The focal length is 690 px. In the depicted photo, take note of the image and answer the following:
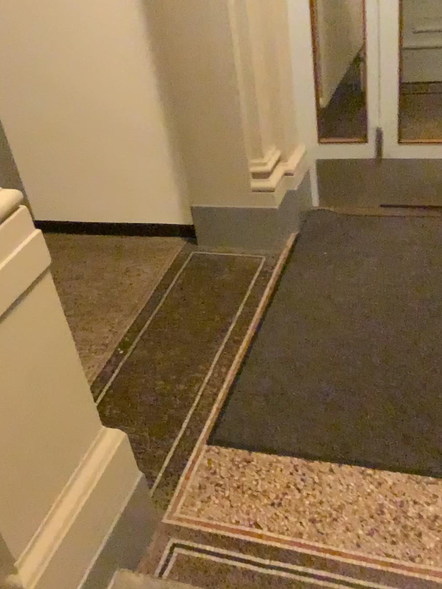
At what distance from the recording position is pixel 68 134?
164 inches

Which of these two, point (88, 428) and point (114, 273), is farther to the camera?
point (114, 273)

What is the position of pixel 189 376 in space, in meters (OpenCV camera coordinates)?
(-0.15, 0.39, 3.22)

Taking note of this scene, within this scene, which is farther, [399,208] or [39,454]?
[399,208]

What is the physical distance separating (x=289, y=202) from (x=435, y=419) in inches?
67.0

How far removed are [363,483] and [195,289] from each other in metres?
1.63

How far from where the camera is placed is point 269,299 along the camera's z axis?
144 inches

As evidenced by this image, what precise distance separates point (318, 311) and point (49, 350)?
1.84 m

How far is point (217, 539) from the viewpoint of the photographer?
2.45 m

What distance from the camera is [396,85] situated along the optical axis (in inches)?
155

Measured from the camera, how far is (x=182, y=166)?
407cm

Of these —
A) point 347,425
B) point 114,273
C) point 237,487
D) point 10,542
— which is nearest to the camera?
point 10,542

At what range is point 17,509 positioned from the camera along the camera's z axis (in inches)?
71.6

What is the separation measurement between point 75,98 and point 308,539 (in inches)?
111

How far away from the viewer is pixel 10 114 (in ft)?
14.0

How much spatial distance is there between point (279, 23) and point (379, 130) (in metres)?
0.84

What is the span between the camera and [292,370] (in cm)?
314

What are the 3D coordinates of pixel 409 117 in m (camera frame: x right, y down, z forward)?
(1.19, -1.11, 4.41)

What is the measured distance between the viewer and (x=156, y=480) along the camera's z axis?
268 centimetres

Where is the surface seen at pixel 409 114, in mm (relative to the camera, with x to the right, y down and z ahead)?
(1202, -1148, 4471)

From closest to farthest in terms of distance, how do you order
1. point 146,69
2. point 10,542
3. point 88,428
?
1. point 10,542
2. point 88,428
3. point 146,69

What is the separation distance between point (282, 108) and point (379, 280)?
43.9 inches
